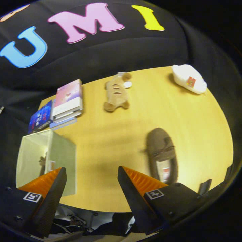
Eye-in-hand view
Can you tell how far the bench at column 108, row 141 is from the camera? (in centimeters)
42.9 centimeters
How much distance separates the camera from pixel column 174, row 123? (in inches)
15.4 inches
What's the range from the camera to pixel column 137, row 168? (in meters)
0.342 meters
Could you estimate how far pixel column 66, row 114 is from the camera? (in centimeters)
47.3 centimeters
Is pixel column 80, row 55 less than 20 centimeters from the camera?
no
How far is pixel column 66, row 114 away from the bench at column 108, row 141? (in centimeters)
25.1 centimeters
